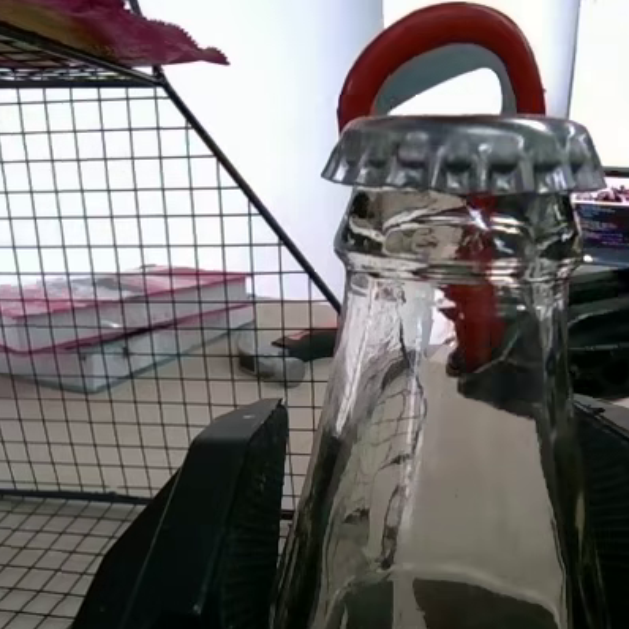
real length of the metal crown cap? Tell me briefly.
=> The estimated length of the metal crown cap is 0.032 m.
